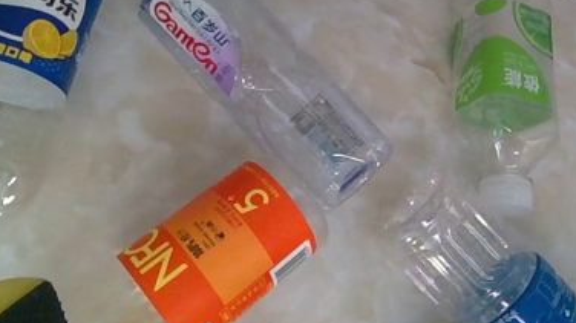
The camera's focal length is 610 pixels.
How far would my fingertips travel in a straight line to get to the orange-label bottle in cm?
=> The gap between the jaw tips and the orange-label bottle is about 18.6 cm.
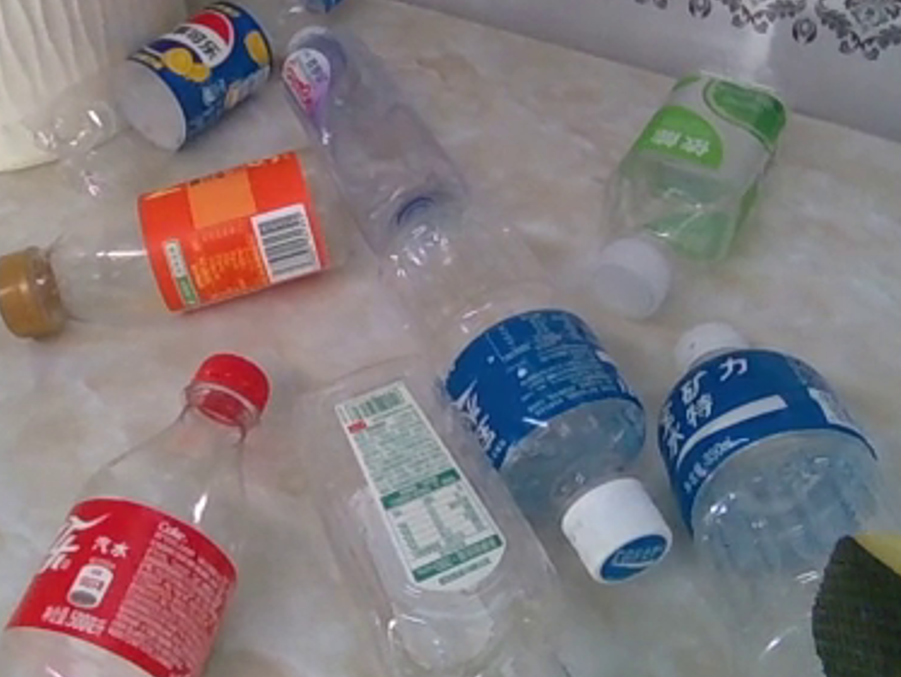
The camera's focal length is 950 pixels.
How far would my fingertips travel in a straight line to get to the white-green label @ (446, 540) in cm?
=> The gap between the jaw tips and the white-green label @ (446, 540) is about 20.7 cm.
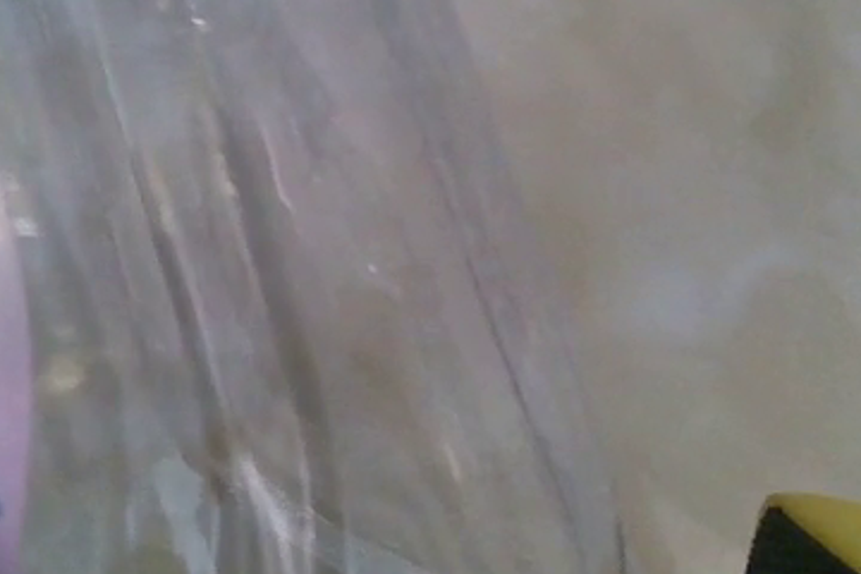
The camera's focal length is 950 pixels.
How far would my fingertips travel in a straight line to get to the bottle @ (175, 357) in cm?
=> The gap between the jaw tips and the bottle @ (175, 357) is about 2.6 cm.
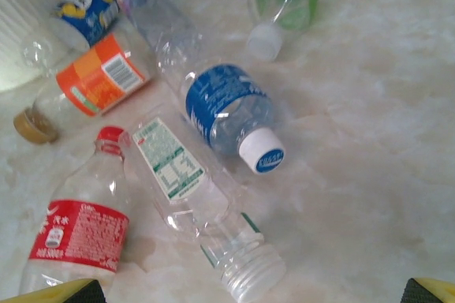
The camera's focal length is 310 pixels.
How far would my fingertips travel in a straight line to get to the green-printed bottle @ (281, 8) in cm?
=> The gap between the jaw tips and the green-printed bottle @ (281, 8) is about 29.1 cm.
